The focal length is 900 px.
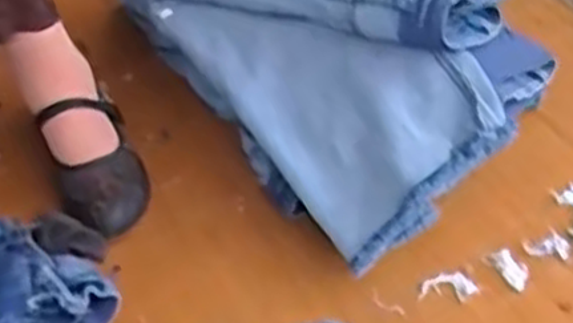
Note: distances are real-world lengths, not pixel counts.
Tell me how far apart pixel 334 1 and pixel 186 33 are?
0.636ft

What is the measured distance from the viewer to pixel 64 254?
2.858 feet

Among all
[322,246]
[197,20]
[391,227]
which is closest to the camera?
[391,227]

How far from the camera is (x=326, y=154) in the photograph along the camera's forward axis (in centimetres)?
88.5

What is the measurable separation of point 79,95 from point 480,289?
0.482m

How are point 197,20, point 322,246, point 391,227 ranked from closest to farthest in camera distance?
point 391,227 → point 322,246 → point 197,20

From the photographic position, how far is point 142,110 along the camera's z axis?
3.611 feet

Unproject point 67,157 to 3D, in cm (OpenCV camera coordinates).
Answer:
(-23.8, -0.5, 98.9)

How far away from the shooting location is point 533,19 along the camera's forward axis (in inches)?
45.92

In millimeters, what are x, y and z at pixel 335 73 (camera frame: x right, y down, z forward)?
(50, -89, 905)

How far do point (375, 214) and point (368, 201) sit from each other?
16 mm

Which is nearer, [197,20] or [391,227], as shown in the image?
[391,227]

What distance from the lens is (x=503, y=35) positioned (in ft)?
3.253

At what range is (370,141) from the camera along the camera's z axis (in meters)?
0.867

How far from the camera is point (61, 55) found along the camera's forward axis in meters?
0.985

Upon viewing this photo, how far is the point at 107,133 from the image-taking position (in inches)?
39.75

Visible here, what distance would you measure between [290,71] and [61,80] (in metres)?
0.262

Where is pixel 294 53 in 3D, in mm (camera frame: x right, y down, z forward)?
(8, -111, 927)

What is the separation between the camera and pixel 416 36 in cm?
85.7

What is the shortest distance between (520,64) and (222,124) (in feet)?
1.126

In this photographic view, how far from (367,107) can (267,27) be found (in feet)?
0.489
